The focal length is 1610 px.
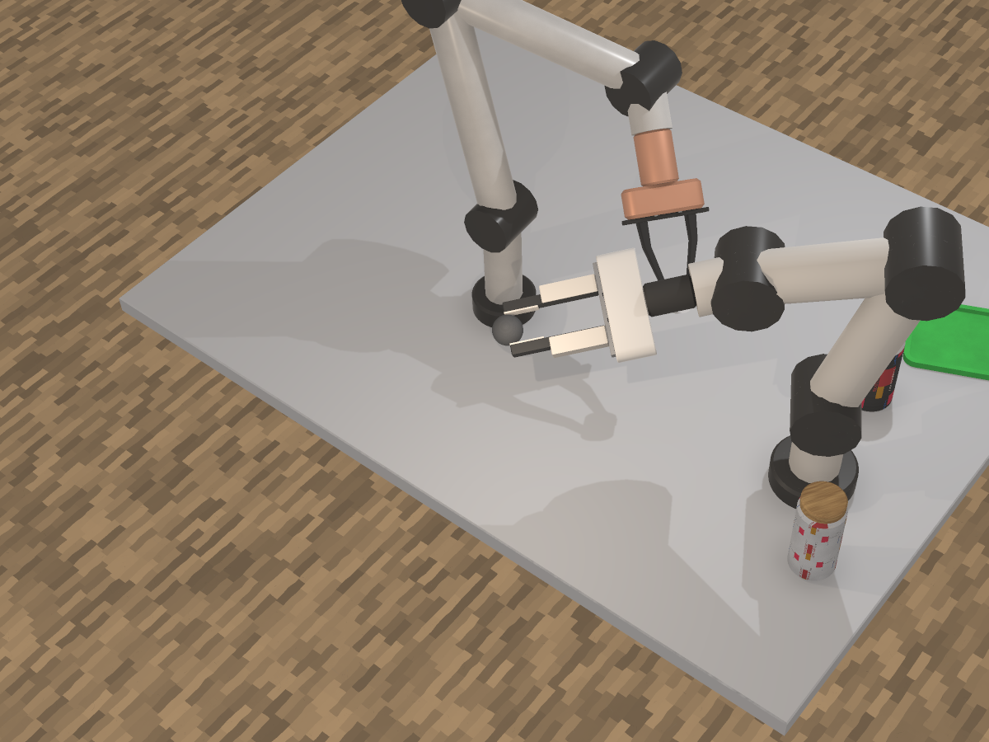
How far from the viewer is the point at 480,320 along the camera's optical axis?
7.806 feet

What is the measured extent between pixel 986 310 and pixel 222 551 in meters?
1.478

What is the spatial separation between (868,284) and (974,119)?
6.970 feet

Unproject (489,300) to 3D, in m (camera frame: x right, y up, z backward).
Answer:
(-0.008, 0.104, -2.366)

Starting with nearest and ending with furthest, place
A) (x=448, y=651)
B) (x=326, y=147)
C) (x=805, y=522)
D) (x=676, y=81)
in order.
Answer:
(x=805, y=522) < (x=676, y=81) < (x=326, y=147) < (x=448, y=651)

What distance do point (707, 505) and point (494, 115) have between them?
59.5cm

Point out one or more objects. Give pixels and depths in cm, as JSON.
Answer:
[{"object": "jar", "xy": [817, 531], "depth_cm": 198.0}]

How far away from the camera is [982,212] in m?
3.598

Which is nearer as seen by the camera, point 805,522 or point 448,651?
point 805,522

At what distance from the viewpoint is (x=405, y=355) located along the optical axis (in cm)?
234.5

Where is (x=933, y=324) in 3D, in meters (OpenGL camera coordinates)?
(0.642, 0.068, -2.352)

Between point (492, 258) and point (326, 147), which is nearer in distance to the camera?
point (492, 258)

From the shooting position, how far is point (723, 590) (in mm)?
2059

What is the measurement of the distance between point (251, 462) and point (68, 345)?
0.531m

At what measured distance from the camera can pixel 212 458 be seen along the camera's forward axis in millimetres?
3192

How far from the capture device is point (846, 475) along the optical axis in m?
2.133

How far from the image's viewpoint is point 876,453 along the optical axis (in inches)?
86.63

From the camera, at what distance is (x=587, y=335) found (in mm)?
2011
